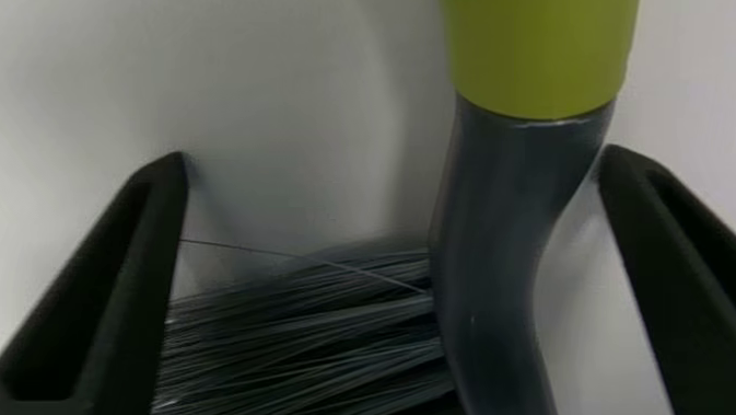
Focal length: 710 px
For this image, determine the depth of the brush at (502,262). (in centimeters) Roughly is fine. That's 10 centimeters.
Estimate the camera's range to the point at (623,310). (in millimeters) Close to 149 millimeters.
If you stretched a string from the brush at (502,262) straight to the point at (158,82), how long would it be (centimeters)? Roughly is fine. ~6 centimeters
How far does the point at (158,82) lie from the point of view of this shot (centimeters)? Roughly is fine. Estimated at 11 centimeters.
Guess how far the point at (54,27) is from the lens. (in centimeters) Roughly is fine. About 10 centimeters.
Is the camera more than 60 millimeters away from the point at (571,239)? yes
